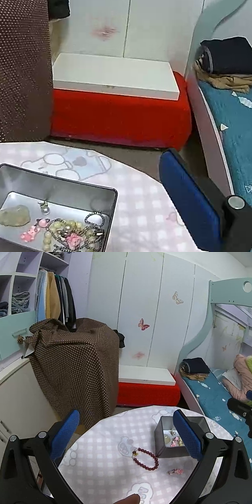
Operator: Tell me the distance from the viewpoint to the pale stone pendant at column 13, row 216.
Robot: 28.0 cm
Operator: How far back from the lens is pixel column 152, row 168?
Robot: 127.6 cm
Operator: Give me the direct distance from the pale stone pendant at column 13, row 216 to pixel column 25, row 226.
Robot: 2.0 cm
Operator: Depth reading at pixel column 230, row 52?
Robot: 109.9 cm
Operator: How far are pixel column 95, row 107 and pixel column 152, row 168 from each other?
Robot: 44.2 cm
